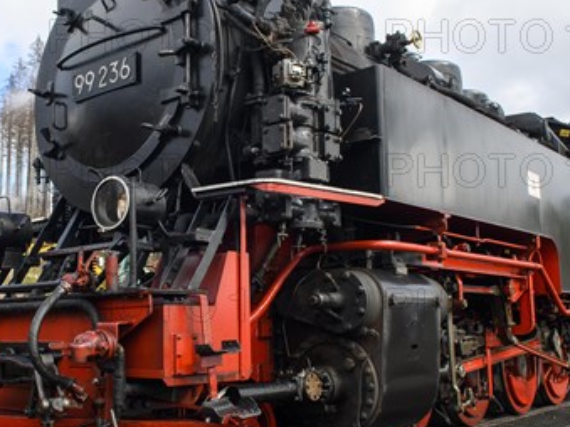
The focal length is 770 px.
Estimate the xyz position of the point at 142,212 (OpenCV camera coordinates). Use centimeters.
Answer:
(-82, -1, 435)

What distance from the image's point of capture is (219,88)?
4.67 metres

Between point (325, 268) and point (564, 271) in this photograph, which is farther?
point (564, 271)

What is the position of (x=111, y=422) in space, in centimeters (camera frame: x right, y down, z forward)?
(-90, 108, 389)

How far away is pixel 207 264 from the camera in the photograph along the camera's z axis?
4130 millimetres

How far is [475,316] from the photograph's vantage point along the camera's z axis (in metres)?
7.17

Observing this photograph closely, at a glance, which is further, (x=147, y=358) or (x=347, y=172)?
(x=347, y=172)

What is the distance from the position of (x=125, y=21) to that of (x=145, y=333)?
234 centimetres

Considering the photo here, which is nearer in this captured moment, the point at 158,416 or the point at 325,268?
the point at 158,416

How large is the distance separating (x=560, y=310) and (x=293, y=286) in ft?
12.4

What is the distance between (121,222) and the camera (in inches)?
172

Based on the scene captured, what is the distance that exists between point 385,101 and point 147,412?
2.60 meters

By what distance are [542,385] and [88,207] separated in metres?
5.78

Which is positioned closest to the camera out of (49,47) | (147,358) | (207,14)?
(147,358)

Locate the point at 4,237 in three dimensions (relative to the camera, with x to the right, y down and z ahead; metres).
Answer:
(-2.00, 0.17, 5.31)

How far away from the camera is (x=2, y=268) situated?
5.42 meters

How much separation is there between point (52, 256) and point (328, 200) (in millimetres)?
1849

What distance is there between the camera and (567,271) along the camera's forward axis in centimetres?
806

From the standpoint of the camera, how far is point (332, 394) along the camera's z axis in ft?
15.4

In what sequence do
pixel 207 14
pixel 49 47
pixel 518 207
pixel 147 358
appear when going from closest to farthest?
pixel 147 358, pixel 207 14, pixel 49 47, pixel 518 207

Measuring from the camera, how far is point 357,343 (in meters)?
4.76

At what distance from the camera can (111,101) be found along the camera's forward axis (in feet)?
16.8

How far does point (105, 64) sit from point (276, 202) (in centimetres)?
171
